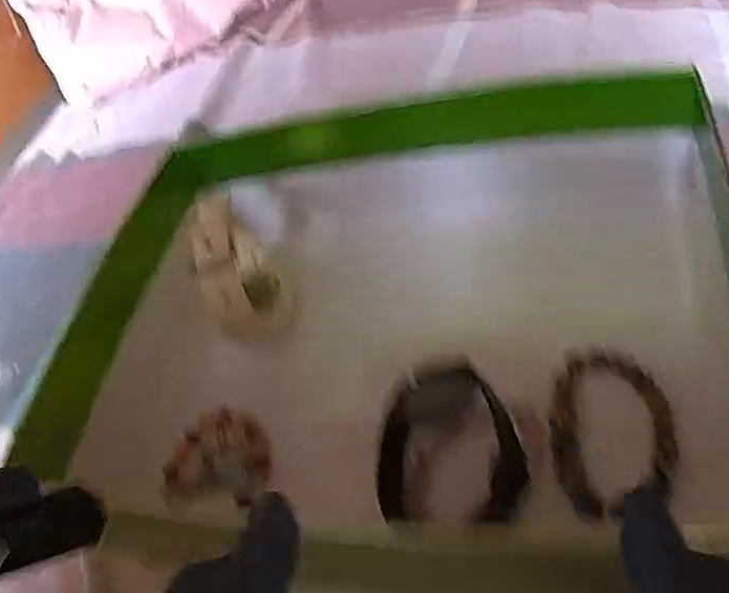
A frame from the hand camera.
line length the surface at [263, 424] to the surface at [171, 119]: 14.5 in.
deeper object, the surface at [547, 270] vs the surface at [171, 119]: The surface at [171, 119].
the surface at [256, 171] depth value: 13.5 in.
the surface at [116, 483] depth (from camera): 11.3 in.
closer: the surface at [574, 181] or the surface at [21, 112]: The surface at [574, 181].
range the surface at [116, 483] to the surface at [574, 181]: 10.4 in.
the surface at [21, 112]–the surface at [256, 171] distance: 21.1 in.
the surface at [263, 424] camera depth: 11.3 in.
